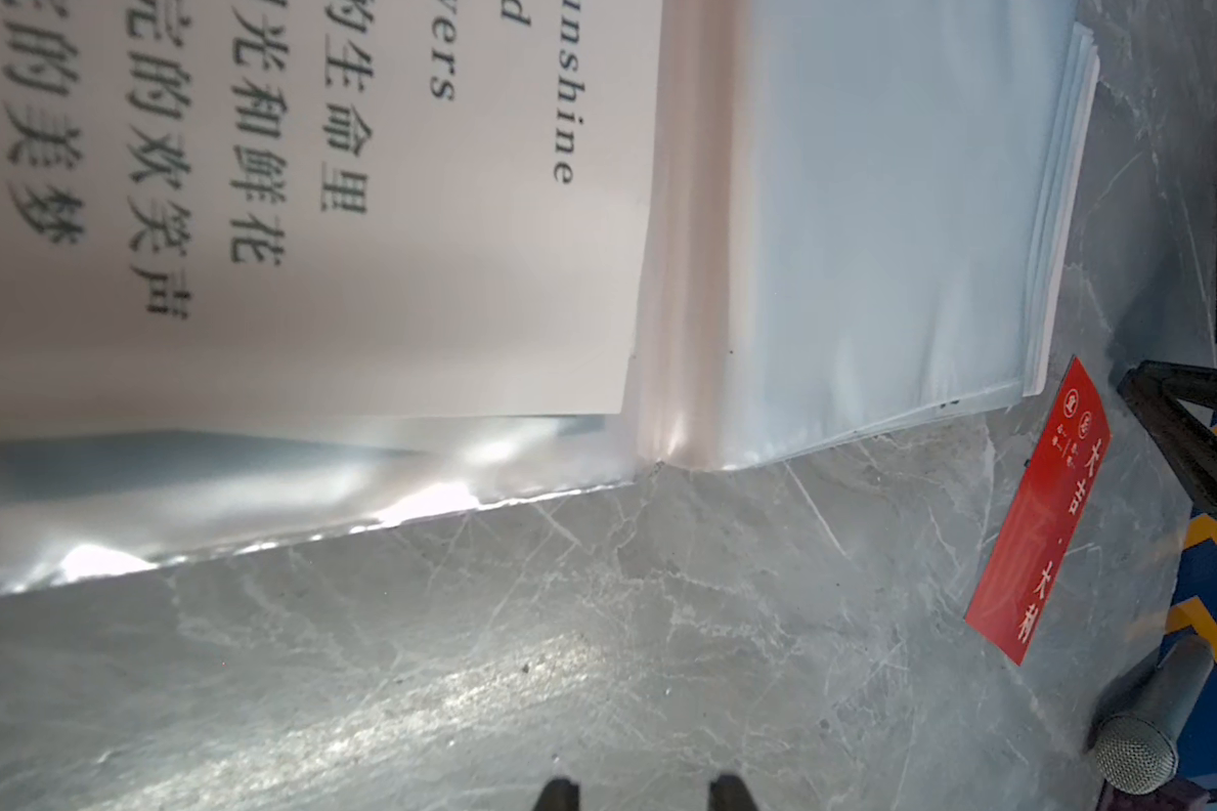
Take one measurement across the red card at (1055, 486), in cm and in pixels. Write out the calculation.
Physical size ≈ 14.6 cm
Edge pixels: (992, 642), (1095, 388)
Size in the image = sqrt((1095 - 992)^2 + (642 - 388)^2) = 274 px
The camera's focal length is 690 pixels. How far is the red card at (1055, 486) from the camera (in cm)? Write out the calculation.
Depth = focal length * physical size / size in the image = 690 * 14.6 / 274 = 36.8 cm
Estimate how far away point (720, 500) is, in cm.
21.6
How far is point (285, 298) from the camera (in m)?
0.112
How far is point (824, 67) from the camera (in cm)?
17.6
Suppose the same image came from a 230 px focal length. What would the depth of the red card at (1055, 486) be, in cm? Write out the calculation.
Depth = focal length * physical size / size in the image = 230 * 14.6 / 274 = 12.3 cm
